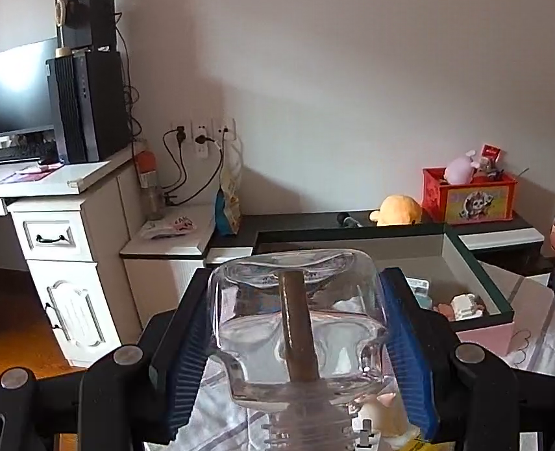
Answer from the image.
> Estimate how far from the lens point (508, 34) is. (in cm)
127.7cm
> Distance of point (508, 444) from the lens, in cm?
5.2cm
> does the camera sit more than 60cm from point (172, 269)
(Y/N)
Y
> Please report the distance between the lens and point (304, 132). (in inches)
58.3in
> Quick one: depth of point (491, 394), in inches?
2.5in
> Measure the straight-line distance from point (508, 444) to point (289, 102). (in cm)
147.6cm
